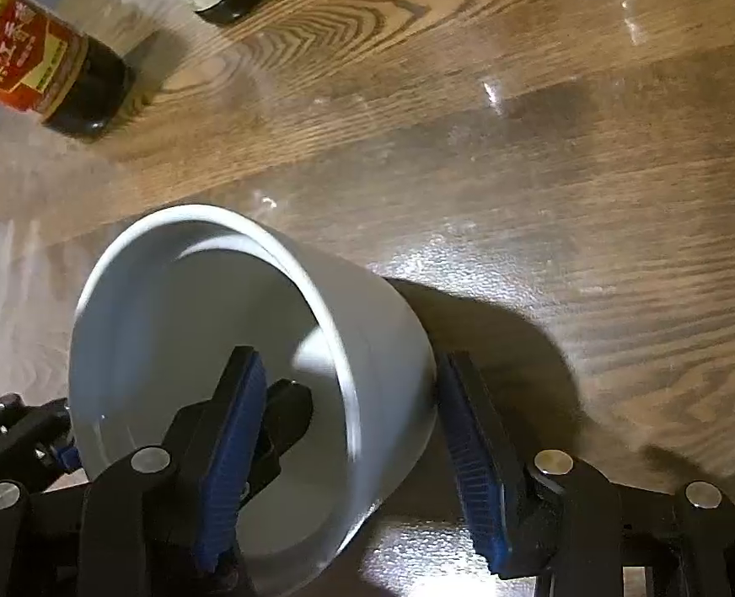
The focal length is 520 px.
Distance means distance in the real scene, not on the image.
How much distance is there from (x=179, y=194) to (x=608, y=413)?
0.644 feet

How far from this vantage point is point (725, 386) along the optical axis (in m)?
0.107

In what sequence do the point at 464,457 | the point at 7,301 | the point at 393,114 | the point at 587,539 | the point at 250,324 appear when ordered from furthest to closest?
the point at 7,301 → the point at 393,114 → the point at 250,324 → the point at 464,457 → the point at 587,539

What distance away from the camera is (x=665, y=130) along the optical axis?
0.413ft

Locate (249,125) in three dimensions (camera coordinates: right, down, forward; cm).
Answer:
(-5.1, -7.4, 21.2)

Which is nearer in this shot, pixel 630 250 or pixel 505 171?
pixel 630 250

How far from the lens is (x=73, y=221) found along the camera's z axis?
277 millimetres

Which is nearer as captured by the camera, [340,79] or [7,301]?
[340,79]

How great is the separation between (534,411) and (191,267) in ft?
0.317

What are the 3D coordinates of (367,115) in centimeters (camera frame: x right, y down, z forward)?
(0.0, -6.6, 18.0)

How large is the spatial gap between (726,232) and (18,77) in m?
0.324

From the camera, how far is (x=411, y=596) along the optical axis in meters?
0.135

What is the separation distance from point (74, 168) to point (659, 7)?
33.2 cm

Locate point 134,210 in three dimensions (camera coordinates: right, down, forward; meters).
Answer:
(-0.118, -0.042, 0.242)

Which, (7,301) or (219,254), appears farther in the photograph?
(7,301)

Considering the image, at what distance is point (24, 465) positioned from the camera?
115 millimetres

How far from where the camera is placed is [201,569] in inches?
2.66

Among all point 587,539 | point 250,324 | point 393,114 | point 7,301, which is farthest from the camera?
point 7,301

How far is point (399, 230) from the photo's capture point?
164 mm

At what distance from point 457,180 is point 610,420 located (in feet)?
0.278

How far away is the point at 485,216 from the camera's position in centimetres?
15.0

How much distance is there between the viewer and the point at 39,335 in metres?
0.271

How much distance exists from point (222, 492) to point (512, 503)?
47 mm
